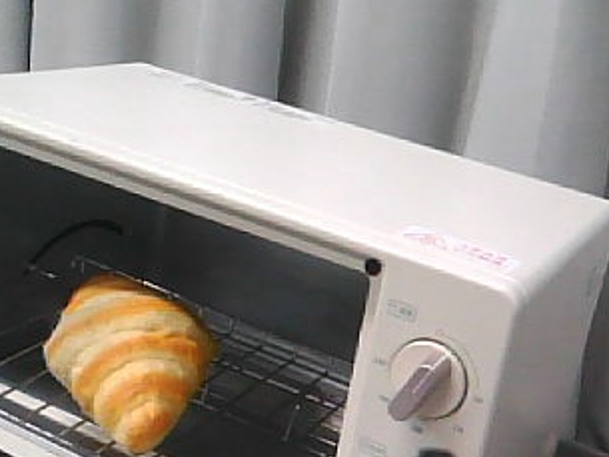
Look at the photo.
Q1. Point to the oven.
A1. x=506, y=286

